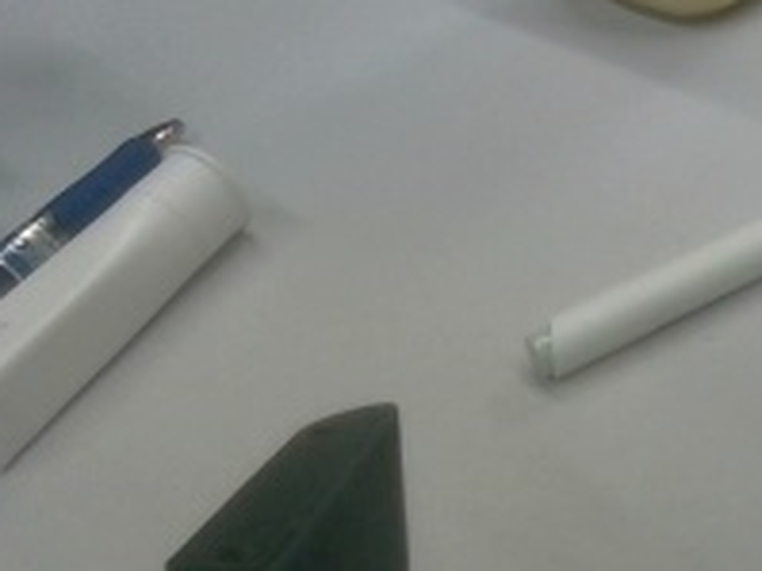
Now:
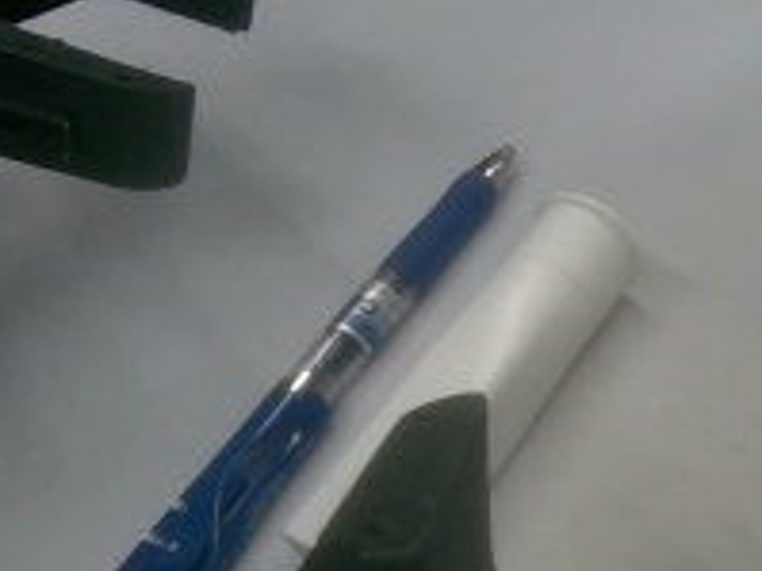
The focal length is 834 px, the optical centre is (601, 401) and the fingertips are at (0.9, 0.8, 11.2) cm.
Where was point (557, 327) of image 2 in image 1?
[159, 250]
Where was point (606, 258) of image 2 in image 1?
[210, 197]
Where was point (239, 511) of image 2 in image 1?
out of view
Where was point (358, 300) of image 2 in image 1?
[12, 239]
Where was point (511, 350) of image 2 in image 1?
[109, 264]
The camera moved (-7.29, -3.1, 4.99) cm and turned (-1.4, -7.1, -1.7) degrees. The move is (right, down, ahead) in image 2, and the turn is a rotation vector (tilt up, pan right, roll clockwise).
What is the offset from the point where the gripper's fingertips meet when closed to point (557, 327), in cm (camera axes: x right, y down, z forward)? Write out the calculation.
Same point in image 1: (159, 250)
Lens distortion: small
Corrected for the turn = (159, 250) rotated by (1.4, 7.1, 1.7) degrees = (287, 227)
Disparity in x = 287 - 557 = -270 px
Pixels from centre = 287 - 601 = -314 px
Depth = (focal length * move right - pixels from centre * move ahead) / disparity = (834 * (-7.29) - (-314) * 4.99) / (-270) = (-6079.86 - (-1566.86)) / (-270) = -4513 / (-270) = 16.7 cm
Right of the camera = (x - centre x) * depth / focal length = (557 - 601) * 16.7 / 834 = -0.9 cm
Down from the camera = (y - centre y) * depth / focal length = (327 - 401) * 16.7 / 834 = -1.5 cm
From the fingertips = (right, down, depth) - fingertips = (-0.9, -1.5, 16.7) - (0.9, 0.8, 11.2) = (-1.8, -2.3, 5.5) cm
Between the fingers? no
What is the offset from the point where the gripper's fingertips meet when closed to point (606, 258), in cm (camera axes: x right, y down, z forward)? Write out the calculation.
Same point in image 1: (210, 197)
Lens distortion: small
Corrected for the turn = (210, 197) rotated by (1.4, 7.1, 1.7) degrees = (334, 176)
Disparity in x = 334 - 606 = -272 px
Pixels from centre = 334 - 601 = -267 px
Depth = (focal length * move right - pixels from centre * move ahead) / disparity = (834 * (-7.29) - (-267) * 4.99) / (-272) = (-6079.86 - (-1332.33)) / (-272) = -4747.53 / (-272) = 17.5 cm
Right of the camera = (x - centre x) * depth / focal length = (606 - 601) * 17.5 / 834 = 0.1 cm
Down from the camera = (y - centre y) * depth / focal length = (258 - 401) * 17.5 / 834 = -3.0 cm
From the fingertips = (right, down, depth) - fingertips = (0.1, -3.0, 17.5) - (0.9, 0.8, 11.2) = (-0.8, -3.8, 6.3) cm
Between the fingers? no
